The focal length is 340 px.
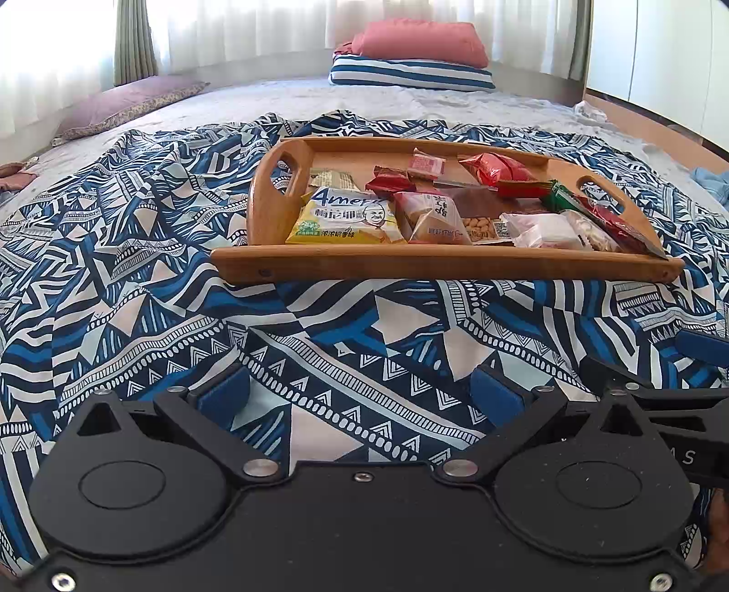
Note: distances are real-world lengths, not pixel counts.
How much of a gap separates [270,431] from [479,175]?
28.2 cm

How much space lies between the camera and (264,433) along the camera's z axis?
4.84 inches

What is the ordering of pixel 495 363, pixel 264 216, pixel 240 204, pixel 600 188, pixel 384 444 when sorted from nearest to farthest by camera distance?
pixel 384 444
pixel 495 363
pixel 264 216
pixel 240 204
pixel 600 188

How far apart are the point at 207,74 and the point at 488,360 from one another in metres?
1.767

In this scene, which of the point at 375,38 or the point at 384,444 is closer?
the point at 384,444

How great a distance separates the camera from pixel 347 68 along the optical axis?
41.61 inches

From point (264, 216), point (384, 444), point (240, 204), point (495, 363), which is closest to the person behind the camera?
point (384, 444)

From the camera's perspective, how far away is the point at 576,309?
7.06 inches

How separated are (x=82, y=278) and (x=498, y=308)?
0.888ft

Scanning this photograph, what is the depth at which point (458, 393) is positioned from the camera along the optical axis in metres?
0.140

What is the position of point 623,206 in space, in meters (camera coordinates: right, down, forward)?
(0.273, -0.084, 0.272)

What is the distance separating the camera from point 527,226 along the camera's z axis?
216mm

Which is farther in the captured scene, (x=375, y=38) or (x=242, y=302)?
(x=375, y=38)

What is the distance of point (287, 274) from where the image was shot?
0.186 m

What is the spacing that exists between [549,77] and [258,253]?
1.857 meters

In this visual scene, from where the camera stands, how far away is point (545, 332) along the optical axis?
0.554ft

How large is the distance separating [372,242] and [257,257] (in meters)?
0.066

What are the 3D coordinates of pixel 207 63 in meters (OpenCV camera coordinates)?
(-0.753, -1.085, 1.260)

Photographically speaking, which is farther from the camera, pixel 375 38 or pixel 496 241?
pixel 375 38

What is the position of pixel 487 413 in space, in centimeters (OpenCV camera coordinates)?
(4.7, 4.8, 11.7)

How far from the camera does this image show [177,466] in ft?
0.176

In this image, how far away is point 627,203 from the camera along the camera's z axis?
0.857ft

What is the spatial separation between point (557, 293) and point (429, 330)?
88mm
